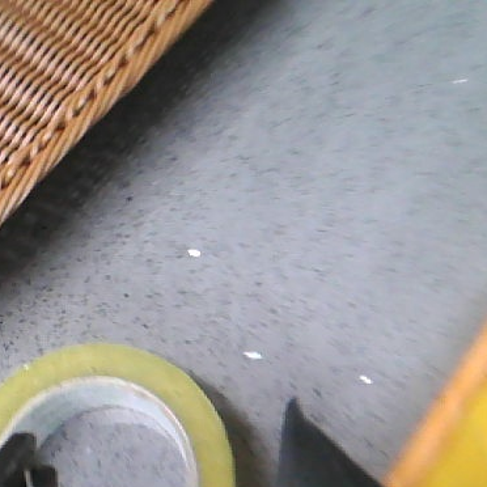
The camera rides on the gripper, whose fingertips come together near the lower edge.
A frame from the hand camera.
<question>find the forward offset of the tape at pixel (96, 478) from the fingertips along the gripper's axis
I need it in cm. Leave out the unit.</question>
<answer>15.0</answer>
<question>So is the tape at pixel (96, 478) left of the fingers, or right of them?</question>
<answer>left</answer>
